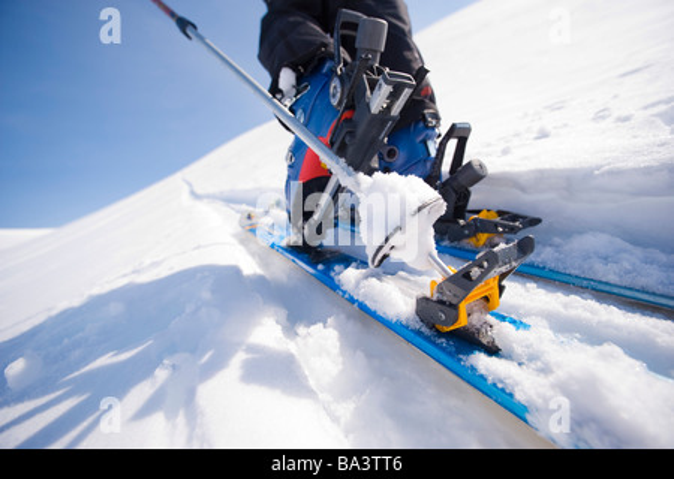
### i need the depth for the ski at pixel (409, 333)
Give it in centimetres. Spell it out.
forty-three centimetres

